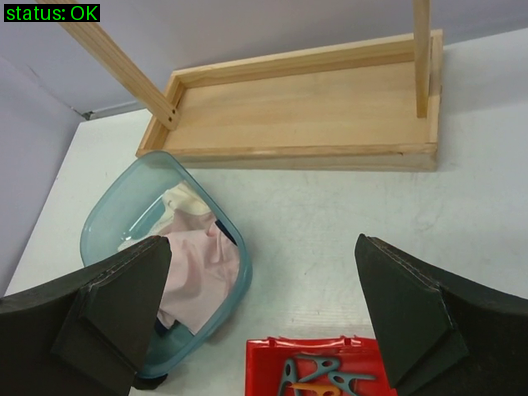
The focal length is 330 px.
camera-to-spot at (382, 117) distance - 21.5 inches.
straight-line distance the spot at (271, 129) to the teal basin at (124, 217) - 13.4 inches.
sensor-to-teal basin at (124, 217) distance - 25.6 inches.
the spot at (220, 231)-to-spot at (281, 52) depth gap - 7.4 inches.
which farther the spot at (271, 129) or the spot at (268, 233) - The spot at (271, 129).
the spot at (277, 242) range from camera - 20.8 inches.
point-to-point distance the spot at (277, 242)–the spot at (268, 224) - 1.4 inches.
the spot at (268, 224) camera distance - 21.6 inches.
